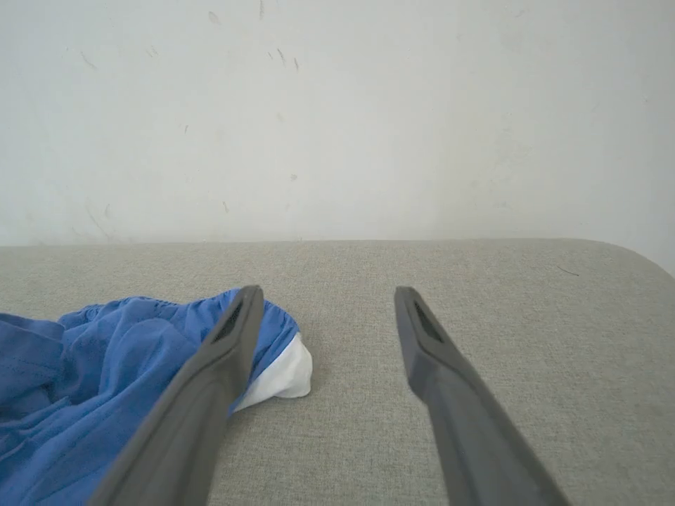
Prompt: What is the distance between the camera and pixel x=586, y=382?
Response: Approx. 9.4 inches

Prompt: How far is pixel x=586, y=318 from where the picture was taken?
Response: Approx. 11.5 inches

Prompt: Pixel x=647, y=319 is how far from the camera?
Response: Approx. 11.6 inches

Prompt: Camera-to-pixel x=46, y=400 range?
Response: Approx. 8.2 inches

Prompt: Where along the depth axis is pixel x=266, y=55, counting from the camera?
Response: Approx. 17.4 inches

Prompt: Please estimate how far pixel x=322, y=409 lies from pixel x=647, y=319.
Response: Approx. 11.4 inches

